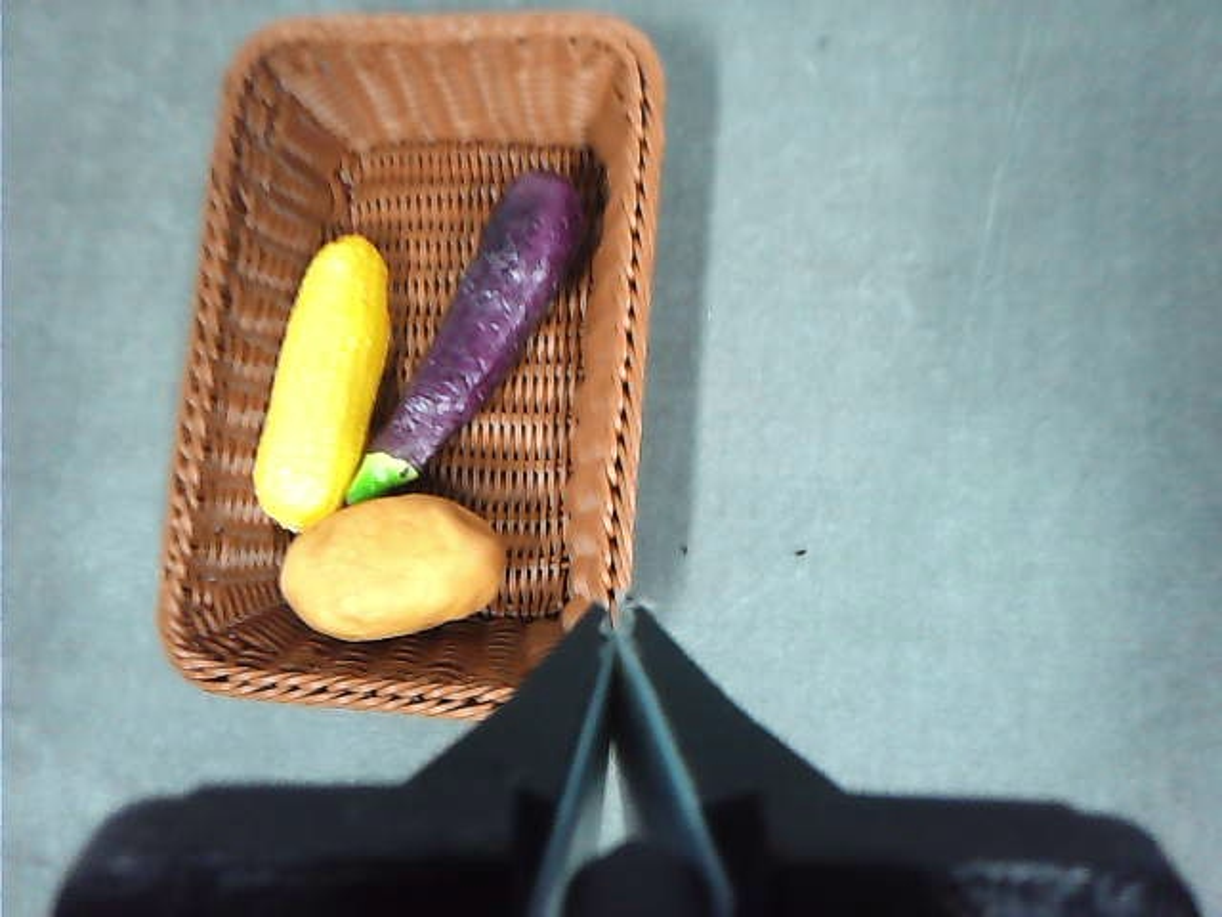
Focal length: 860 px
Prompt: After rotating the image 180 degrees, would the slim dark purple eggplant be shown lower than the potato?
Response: yes

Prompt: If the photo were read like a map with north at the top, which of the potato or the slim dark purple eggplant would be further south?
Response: the potato

